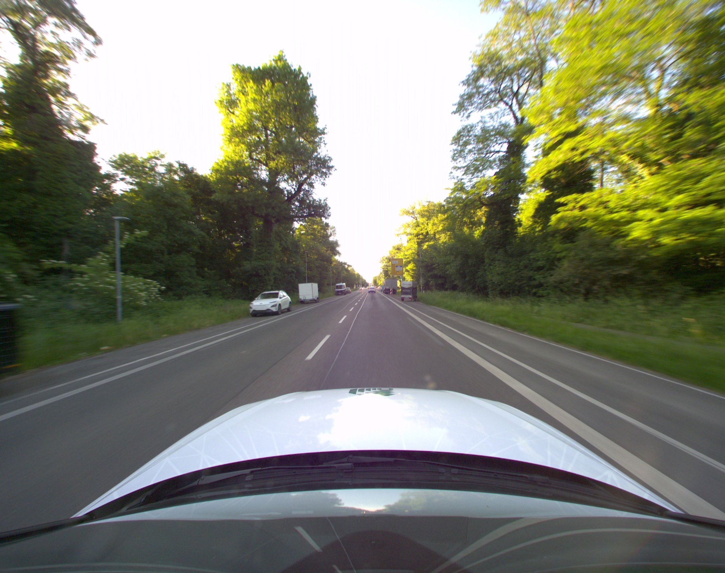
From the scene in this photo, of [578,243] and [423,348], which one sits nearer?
[423,348]

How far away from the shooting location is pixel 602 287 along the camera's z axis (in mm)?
12648

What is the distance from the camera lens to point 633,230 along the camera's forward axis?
434 inches

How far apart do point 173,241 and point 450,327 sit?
23091mm

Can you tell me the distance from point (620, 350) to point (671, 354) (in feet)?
2.43

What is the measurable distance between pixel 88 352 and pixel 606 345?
13.5 metres

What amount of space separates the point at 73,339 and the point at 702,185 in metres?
19.3

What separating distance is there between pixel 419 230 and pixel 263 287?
35.7 m

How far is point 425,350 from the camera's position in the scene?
653 centimetres

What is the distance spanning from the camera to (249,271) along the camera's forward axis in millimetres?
30225

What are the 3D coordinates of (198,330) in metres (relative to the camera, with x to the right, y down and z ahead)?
(-7.63, 2.00, 12.22)

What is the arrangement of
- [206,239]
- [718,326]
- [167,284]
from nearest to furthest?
[718,326]
[167,284]
[206,239]

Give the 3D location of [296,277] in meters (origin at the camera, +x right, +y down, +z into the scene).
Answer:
(-12.61, -1.37, 48.21)

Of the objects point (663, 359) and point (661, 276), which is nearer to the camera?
point (663, 359)

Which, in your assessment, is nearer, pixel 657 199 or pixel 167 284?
pixel 657 199

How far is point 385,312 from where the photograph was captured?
16.1m

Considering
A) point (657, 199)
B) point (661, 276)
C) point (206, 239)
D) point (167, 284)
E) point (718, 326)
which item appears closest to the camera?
point (718, 326)

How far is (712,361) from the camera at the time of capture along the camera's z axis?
15.3ft

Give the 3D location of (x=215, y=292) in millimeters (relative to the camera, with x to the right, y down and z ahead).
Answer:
(-15874, 793, 28336)

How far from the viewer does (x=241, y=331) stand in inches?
420

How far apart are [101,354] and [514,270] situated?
23.8 meters

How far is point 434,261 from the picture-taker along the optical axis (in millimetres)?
40230

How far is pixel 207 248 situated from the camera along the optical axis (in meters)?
30.3
